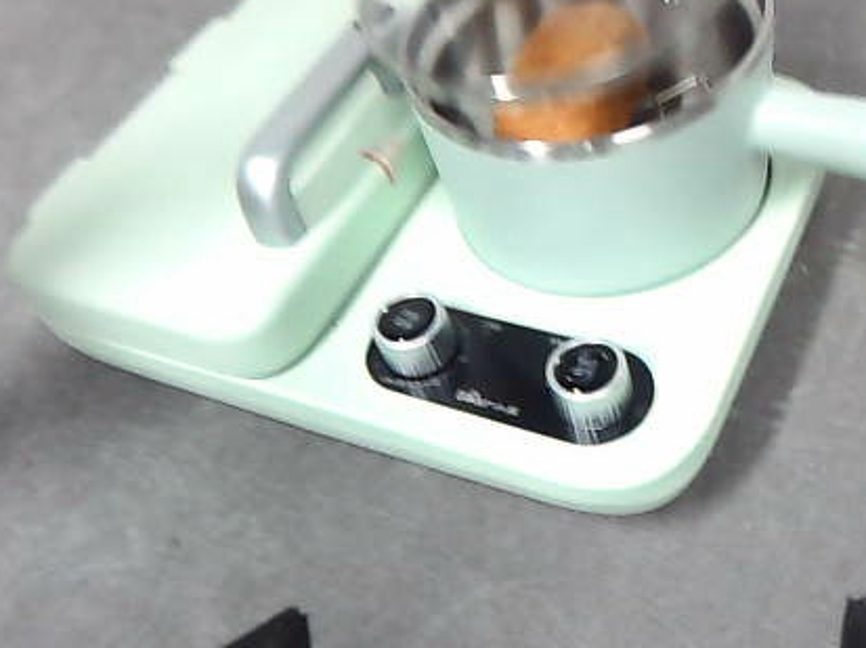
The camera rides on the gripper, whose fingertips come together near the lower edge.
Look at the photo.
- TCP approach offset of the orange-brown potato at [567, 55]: 30.9 centimetres
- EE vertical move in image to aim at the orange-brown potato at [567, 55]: up
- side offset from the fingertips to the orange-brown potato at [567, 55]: 0.3 centimetres to the left
